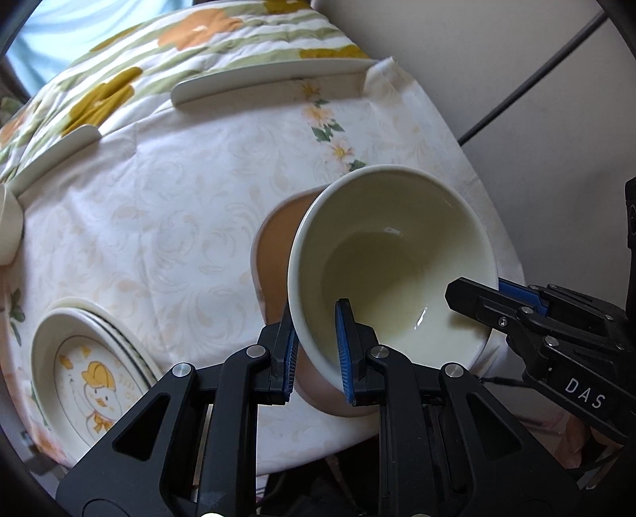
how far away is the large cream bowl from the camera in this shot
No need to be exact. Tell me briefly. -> Depth: 6 inches.
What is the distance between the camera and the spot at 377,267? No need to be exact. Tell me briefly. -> Close to 6 inches.
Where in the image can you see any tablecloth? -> 167,207
